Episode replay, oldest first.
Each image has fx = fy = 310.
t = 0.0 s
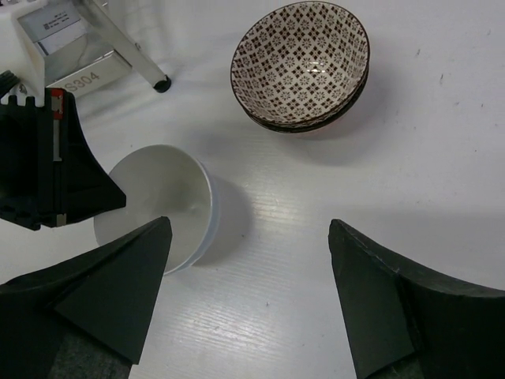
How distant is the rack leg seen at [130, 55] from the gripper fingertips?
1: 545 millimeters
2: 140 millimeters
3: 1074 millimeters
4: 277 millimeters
4
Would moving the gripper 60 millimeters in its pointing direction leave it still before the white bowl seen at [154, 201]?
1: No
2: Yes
2
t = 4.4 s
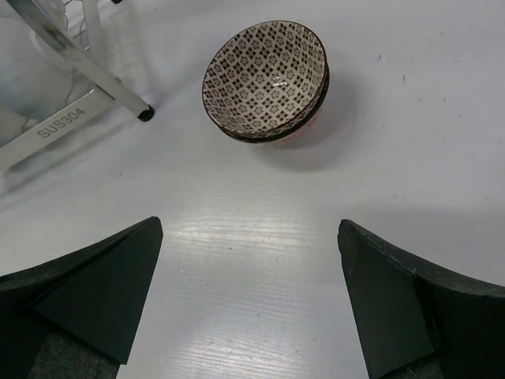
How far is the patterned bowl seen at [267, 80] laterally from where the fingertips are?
right: 12 millimeters
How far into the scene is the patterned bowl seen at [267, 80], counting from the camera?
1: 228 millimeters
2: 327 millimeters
2
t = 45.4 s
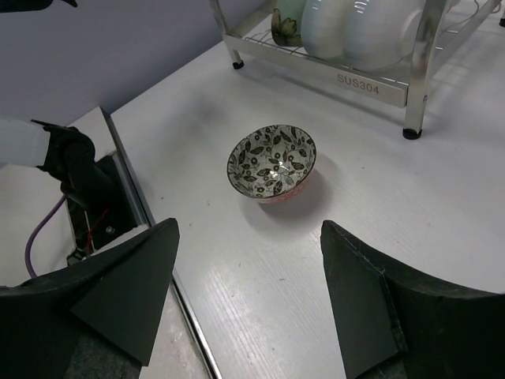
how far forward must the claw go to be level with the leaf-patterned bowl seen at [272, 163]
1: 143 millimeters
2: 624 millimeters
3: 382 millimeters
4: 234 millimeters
4
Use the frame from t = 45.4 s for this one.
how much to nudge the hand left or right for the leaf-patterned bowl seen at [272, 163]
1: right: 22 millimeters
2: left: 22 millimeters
1
